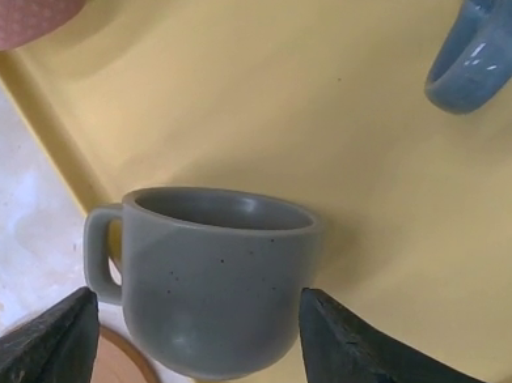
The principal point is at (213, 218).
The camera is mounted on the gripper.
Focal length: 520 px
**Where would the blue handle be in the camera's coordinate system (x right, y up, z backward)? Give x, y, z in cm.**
(6.7, 4.6, -11.9)

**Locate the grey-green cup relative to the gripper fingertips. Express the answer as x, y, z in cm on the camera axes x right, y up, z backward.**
(0.5, 0.8, 0.7)

